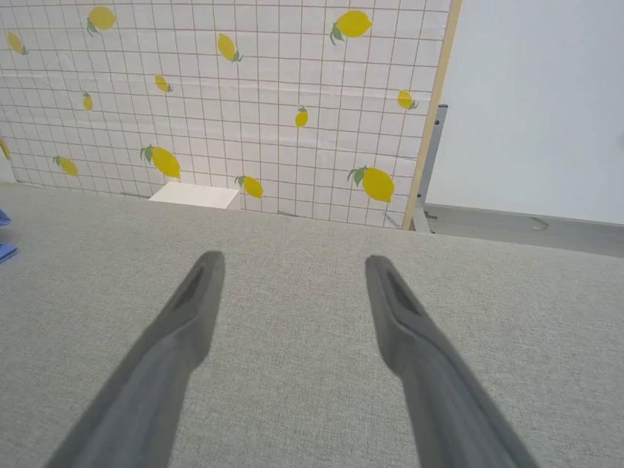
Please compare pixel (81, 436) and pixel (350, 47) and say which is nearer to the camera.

Pixel (81, 436)

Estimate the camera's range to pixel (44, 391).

8.9 inches

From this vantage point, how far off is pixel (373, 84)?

32.1 inches

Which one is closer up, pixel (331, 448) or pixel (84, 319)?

Pixel (331, 448)

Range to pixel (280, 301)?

12.4 inches

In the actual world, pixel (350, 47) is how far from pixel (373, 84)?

3.6 inches

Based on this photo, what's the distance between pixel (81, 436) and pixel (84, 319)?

10.9 inches

